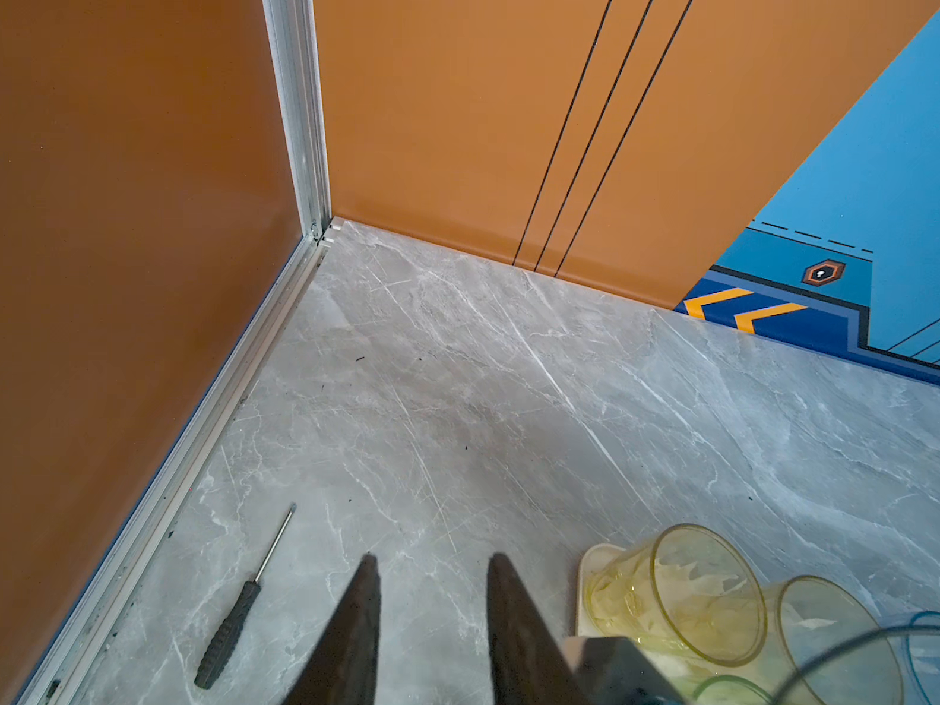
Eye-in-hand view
I need to line up with the screwdriver. How far sideways? 17.3 cm left
Along the gripper frame's vertical axis, how far is the screwdriver from where the gripper points? 26.7 cm down
How much approach distance remains between the fingertips and the screwdriver? around 13.9 cm
